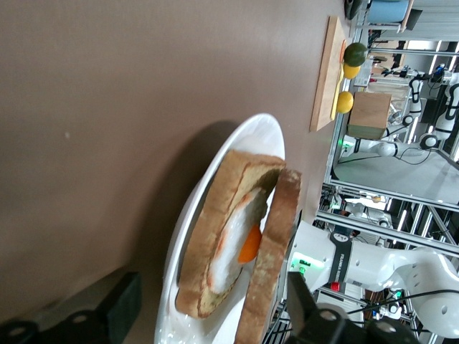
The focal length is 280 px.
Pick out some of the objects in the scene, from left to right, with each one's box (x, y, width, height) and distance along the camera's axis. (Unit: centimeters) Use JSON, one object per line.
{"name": "white plate", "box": [154, 114, 131, 230], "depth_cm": 22.3}
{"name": "bread slice", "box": [176, 150, 109, 168], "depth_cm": 17.6}
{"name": "fried egg", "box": [207, 188, 61, 106], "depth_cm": 20.6}
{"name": "bread slice", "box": [235, 169, 66, 175], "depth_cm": 20.4}
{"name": "wooden cutting board", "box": [310, 16, 36, 115], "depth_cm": 61.5}
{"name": "yellow lemon", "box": [336, 91, 18, 22], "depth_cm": 95.2}
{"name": "yellow lemon", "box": [344, 63, 17, 17], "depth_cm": 85.7}
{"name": "green avocado", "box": [344, 42, 23, 25], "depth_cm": 77.8}
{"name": "cardboard box", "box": [348, 92, 44, 48], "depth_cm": 259.2}

